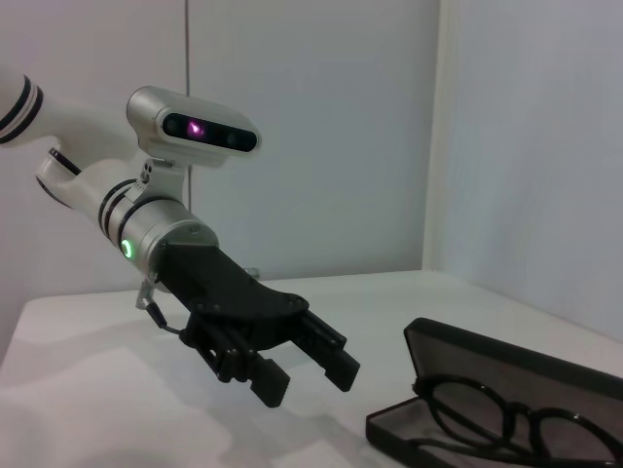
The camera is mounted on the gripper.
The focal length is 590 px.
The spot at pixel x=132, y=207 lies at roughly 406 millimeters from the camera.
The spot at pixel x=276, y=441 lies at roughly 412 millimeters from the camera.
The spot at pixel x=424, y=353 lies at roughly 420 millimeters from the camera.
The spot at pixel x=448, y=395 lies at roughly 425 millimeters from the camera.
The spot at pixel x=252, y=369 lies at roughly 319 millimeters from the camera.
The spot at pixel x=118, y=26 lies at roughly 684 millimeters from the camera.
